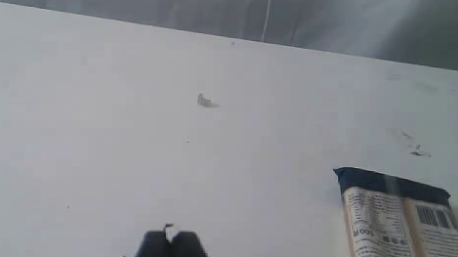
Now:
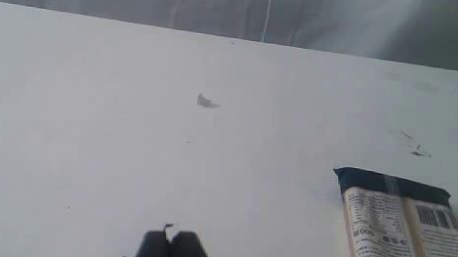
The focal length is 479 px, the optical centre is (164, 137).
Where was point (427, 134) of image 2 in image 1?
[427, 134]
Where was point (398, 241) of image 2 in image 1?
[398, 241]
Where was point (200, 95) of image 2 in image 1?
[200, 95]
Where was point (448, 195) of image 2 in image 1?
[448, 195]
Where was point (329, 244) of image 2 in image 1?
[329, 244]
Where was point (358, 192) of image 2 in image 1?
[358, 191]
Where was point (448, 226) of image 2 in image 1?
[448, 226]
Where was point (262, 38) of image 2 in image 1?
[262, 38]
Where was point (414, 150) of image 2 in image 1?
[414, 150]
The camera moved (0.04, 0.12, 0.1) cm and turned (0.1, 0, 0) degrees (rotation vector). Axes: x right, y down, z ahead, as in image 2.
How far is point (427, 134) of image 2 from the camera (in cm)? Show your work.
Match in image 1: (427, 134)
Lens distortion: small
With the camera's turn undone = (427, 134) rotated by (-0.1, 0, 0) degrees = (427, 135)
Parallax in y = 135 − 134 = 1 px, too small to triangulate
Estimated depth ≈ 53.1 cm
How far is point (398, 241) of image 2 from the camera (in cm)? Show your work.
Match in image 1: (398, 241)
Lens distortion: small
With the camera's turn undone = (398, 241) rotated by (-0.1, 0, 0) degrees = (398, 242)
Parallax in y = 242 − 241 = 1 px, too small to triangulate
Estimated depth ≈ 35.2 cm
